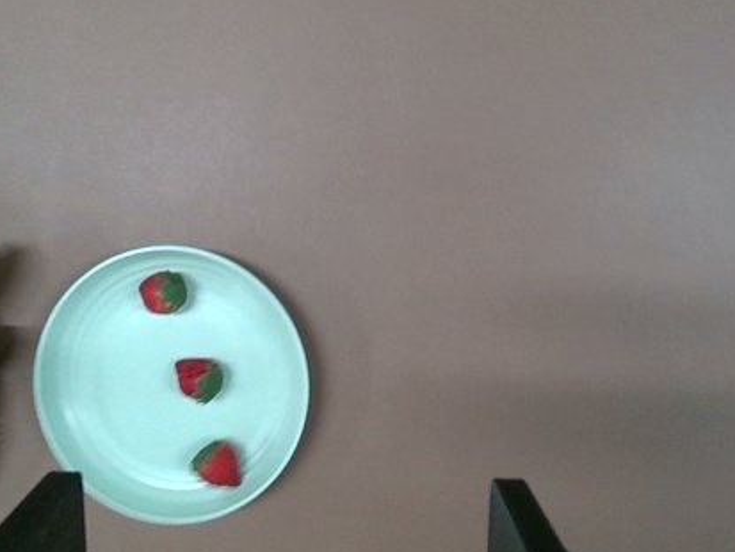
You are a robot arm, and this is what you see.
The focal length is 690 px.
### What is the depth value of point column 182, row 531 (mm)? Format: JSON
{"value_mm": 518}

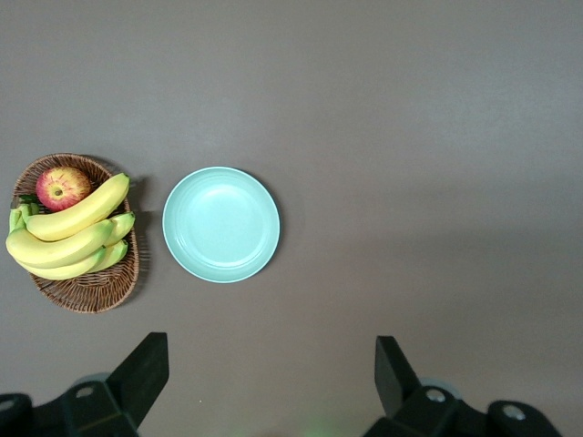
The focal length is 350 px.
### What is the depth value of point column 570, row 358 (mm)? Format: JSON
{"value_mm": 639}

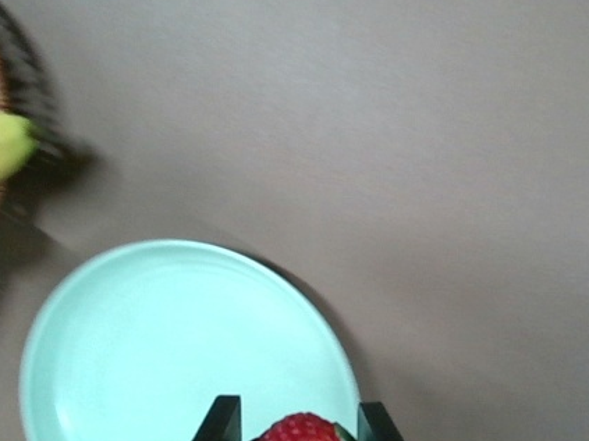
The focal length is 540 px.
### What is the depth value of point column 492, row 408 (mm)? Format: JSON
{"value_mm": 284}

